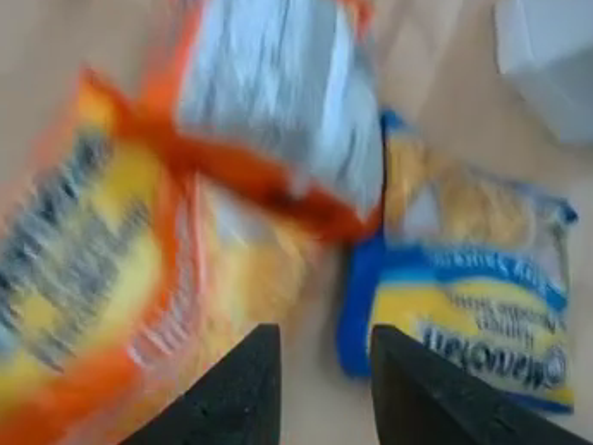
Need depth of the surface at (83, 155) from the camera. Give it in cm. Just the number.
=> 17.8
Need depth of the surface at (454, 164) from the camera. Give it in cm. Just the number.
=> 26.8
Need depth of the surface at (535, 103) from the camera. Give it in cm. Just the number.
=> 36.9
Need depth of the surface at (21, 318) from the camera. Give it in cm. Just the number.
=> 14.5
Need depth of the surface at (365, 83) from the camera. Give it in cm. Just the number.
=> 24.1
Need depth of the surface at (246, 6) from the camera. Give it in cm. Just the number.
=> 21.8
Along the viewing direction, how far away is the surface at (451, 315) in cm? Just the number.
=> 22.9
